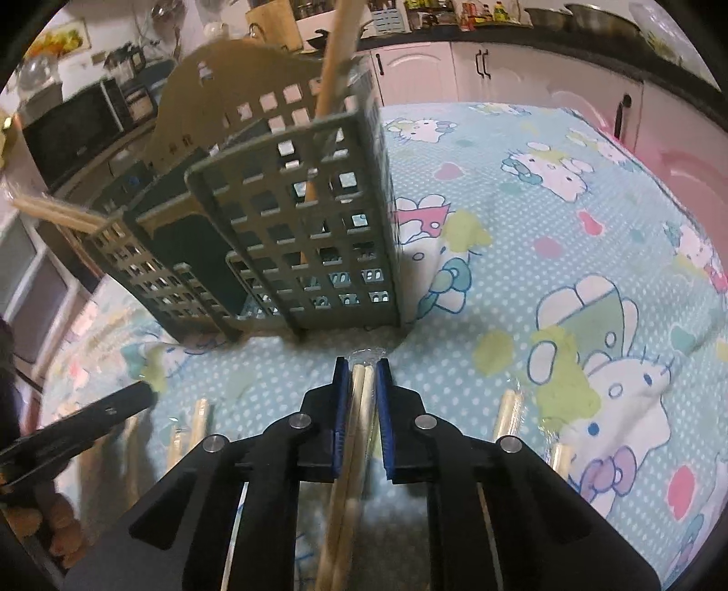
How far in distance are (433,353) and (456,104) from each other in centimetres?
45.3

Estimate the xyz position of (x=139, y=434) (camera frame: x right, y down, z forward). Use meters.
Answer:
(-0.156, 0.095, 0.131)

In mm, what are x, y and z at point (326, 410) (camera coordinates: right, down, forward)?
(-12, 38, 89)

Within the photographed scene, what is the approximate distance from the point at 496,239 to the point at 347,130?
0.132 m

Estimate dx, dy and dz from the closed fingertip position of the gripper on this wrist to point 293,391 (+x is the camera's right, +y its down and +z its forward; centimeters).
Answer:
(-3.6, 1.0, 0.3)

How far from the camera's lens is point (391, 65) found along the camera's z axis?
102.7 centimetres

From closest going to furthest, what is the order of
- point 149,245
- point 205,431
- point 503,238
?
point 149,245, point 205,431, point 503,238

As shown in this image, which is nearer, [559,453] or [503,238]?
[559,453]

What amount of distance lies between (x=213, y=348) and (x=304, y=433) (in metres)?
0.117

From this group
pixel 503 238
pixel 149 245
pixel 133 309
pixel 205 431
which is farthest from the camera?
pixel 133 309

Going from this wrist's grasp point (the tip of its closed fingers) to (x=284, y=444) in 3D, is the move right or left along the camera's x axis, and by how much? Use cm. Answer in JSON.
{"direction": "left", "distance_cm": 2.3}

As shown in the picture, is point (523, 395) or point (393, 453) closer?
point (393, 453)

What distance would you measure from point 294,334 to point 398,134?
29.2cm

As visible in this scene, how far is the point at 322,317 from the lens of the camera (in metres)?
0.142

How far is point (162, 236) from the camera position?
104 mm

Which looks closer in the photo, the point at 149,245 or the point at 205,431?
the point at 149,245

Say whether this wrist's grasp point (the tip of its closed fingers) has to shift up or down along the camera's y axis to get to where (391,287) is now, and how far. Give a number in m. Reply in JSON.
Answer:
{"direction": "up", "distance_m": 0.041}

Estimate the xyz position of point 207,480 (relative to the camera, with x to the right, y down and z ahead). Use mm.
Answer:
(-39, 46, 51)

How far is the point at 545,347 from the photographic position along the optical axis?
11.2 cm

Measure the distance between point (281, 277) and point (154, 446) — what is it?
0.472 feet

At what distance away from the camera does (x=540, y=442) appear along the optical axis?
89 mm

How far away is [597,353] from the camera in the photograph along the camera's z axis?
10.0 centimetres

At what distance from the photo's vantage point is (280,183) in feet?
0.267

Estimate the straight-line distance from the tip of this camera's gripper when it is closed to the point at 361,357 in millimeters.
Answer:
10

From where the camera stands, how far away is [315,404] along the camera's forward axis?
9.1 centimetres

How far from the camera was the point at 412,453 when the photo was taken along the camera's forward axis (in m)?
0.069

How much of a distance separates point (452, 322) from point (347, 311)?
5.2 centimetres
